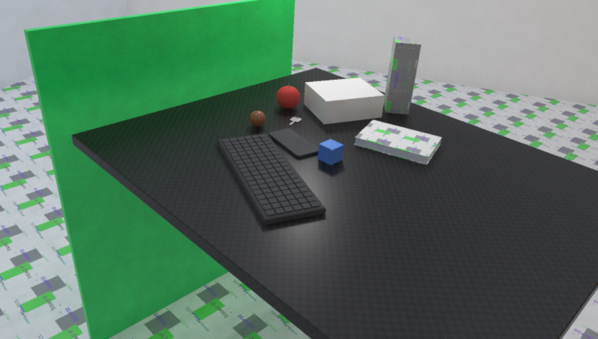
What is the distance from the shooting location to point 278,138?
4.206 feet

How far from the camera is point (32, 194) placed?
255.3 cm

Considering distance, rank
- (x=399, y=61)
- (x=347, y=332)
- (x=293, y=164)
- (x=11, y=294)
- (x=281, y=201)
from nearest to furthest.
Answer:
1. (x=347, y=332)
2. (x=281, y=201)
3. (x=293, y=164)
4. (x=399, y=61)
5. (x=11, y=294)

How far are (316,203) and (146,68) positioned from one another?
0.767 meters

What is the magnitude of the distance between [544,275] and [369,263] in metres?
0.309

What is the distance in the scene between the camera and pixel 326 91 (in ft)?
4.657

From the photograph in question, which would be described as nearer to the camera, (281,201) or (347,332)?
(347,332)

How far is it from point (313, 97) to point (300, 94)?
0.152 meters

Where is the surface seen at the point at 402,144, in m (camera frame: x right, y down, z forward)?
(0.259, -0.063, 1.260)

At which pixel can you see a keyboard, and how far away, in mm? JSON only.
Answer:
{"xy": [269, 179], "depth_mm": 1084}

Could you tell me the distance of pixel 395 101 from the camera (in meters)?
1.466

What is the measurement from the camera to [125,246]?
1.685 metres

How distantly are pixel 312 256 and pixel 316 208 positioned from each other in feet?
0.430

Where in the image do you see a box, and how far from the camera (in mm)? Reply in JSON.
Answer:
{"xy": [401, 74], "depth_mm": 1425}

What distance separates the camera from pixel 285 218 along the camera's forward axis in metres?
0.978

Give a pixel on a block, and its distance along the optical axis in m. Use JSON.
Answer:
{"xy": [330, 152], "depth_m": 1.175}

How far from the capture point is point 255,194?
1.030 meters

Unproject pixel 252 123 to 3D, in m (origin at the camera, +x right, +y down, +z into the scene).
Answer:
(-0.125, -0.121, 1.338)

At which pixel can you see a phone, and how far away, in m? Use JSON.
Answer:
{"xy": [294, 143], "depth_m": 1.263}

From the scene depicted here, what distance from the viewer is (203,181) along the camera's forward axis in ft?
3.589

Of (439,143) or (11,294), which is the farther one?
(11,294)
